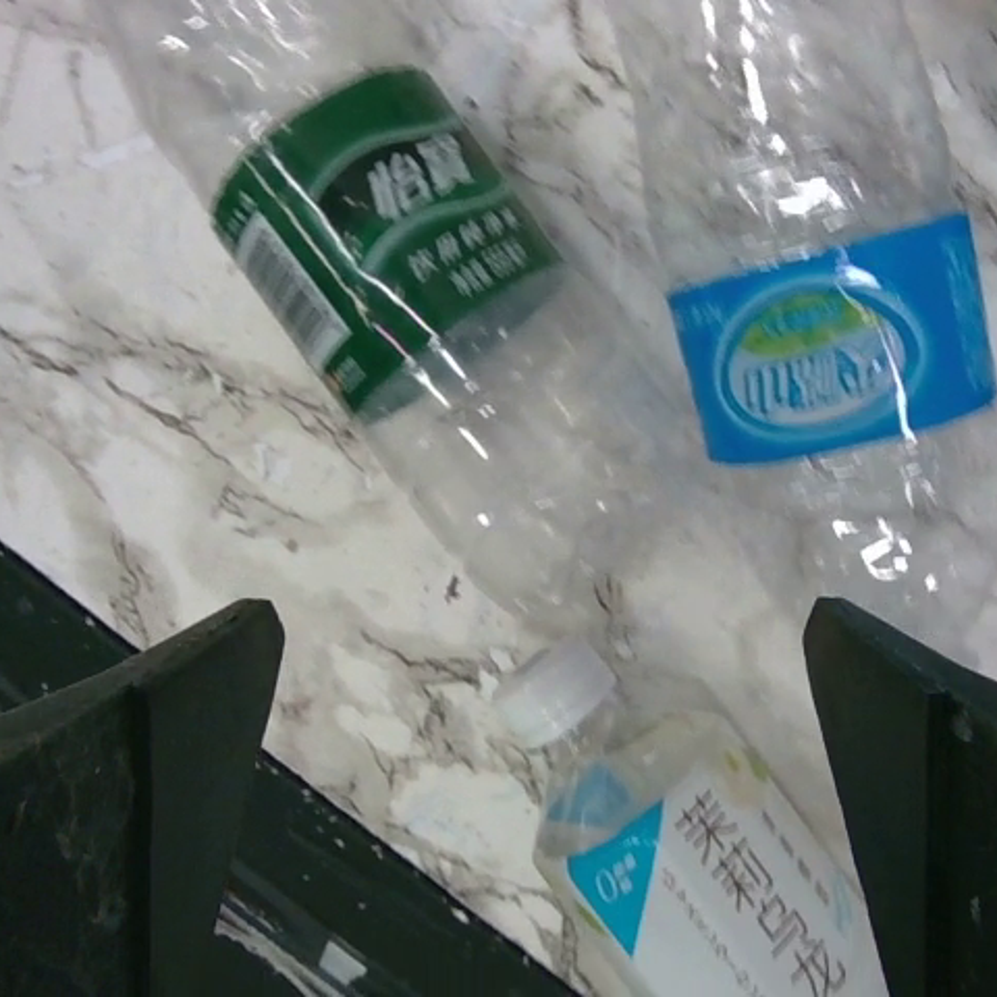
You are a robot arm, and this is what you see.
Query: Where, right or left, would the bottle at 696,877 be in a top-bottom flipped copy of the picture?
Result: Right.
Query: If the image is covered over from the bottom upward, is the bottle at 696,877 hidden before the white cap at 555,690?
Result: Yes.
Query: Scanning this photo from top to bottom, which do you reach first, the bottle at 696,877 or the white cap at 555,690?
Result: The white cap.
